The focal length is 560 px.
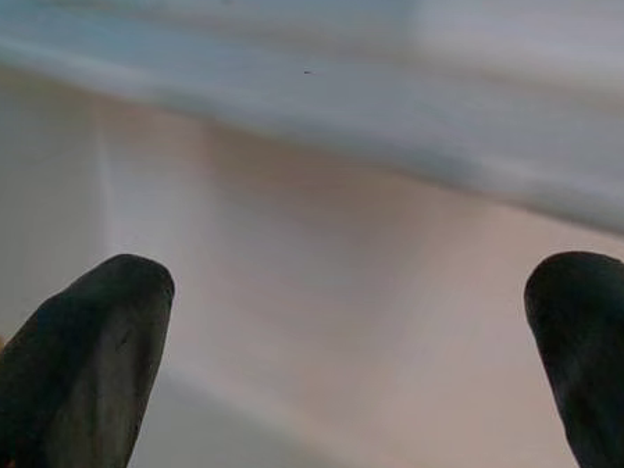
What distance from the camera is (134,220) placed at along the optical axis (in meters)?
0.250

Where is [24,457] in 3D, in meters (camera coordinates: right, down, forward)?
(-0.029, 0.022, 0.055)

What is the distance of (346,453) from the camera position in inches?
9.96

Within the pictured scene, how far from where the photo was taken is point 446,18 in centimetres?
15.5

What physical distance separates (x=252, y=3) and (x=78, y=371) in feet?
0.480

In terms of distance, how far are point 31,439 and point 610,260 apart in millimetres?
86

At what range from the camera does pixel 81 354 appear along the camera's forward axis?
6.6 centimetres

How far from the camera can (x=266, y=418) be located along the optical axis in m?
0.268

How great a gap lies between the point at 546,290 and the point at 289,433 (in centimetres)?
19.5

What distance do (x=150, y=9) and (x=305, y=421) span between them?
0.184 meters

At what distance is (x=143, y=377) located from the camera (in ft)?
0.291

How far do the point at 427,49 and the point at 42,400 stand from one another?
13.8cm

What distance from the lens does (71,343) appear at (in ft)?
0.220

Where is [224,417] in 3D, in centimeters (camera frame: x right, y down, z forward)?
(-4.2, 8.9, 27.1)

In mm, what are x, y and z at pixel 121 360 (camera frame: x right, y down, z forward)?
(-26, 17, 77)

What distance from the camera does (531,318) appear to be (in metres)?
0.099

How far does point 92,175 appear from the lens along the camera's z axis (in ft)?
0.779

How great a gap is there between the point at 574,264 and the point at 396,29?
96 mm
